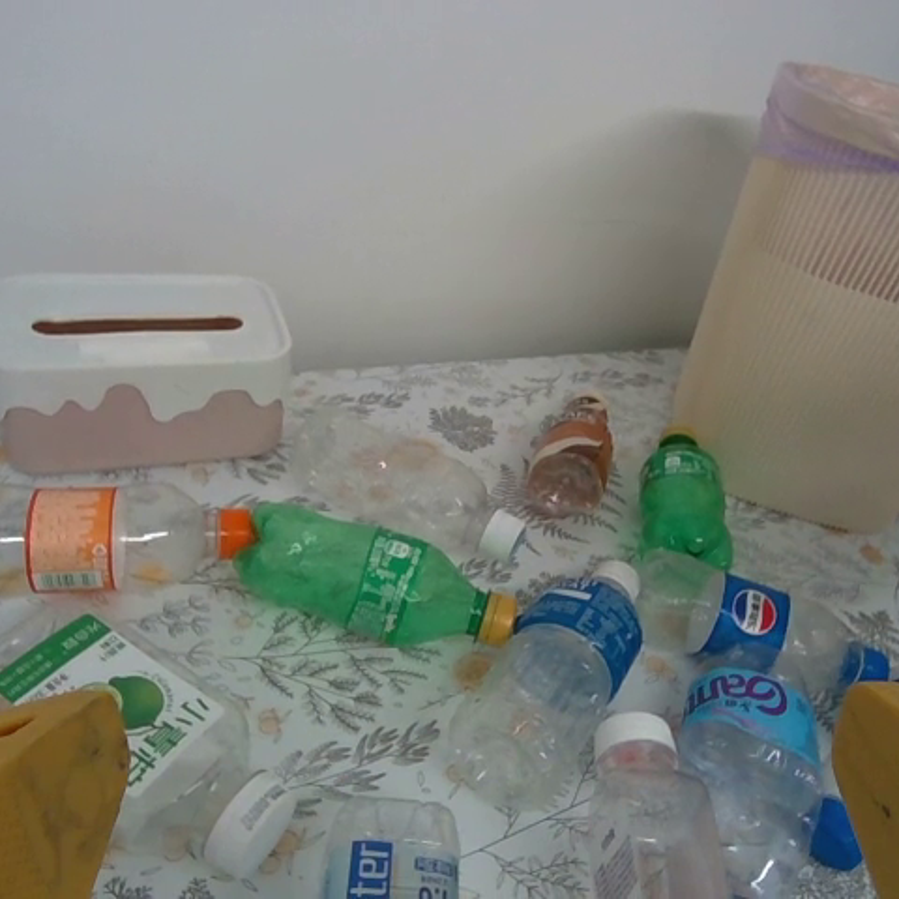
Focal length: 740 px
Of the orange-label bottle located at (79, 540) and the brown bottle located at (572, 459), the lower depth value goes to the orange-label bottle.
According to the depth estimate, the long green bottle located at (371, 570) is 0.40 metres from the camera.
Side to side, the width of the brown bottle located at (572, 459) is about 0.06 metres.
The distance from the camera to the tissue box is 0.46 metres.
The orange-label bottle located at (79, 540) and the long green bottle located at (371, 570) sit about 0.15 metres from each other.
